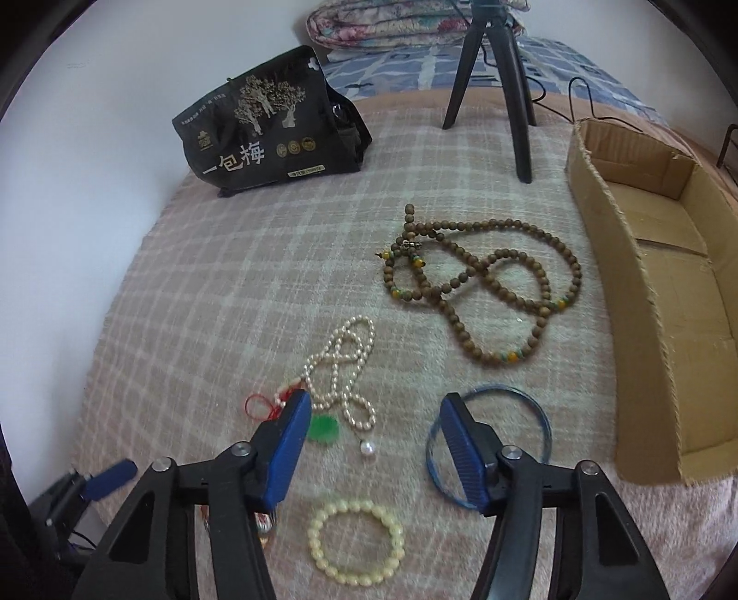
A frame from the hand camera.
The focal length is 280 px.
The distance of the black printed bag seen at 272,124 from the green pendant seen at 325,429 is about 11.7 in.
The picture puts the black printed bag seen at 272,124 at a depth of 9.3 in.
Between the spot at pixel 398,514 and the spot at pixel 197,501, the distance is 4.3 in.
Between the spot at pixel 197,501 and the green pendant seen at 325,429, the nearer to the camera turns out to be the spot at pixel 197,501.
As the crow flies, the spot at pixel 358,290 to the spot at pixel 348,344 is 1.6 in.
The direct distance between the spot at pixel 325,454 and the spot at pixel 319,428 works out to 0.7 in.
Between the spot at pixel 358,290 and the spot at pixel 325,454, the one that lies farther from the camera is the spot at pixel 358,290.
